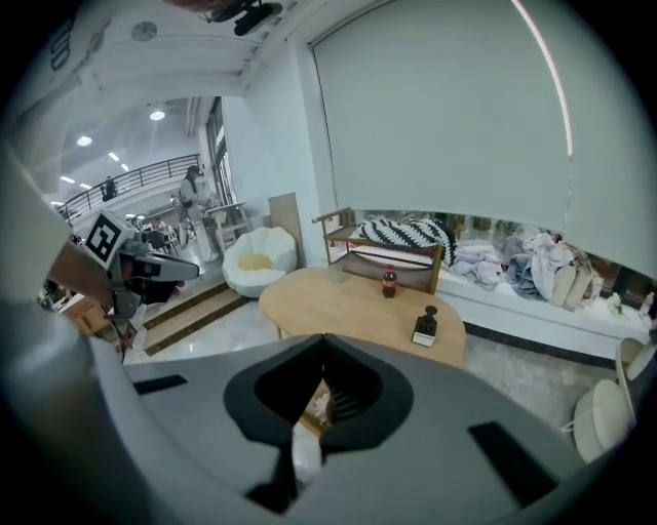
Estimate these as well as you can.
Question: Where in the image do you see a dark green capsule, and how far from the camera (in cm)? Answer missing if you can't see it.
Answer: missing

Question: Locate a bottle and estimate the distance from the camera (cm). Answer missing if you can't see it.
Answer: (x=389, y=282), 64.4 centimeters

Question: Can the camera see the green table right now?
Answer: no

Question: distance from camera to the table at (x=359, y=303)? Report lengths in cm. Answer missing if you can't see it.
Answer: around 69.4 centimeters

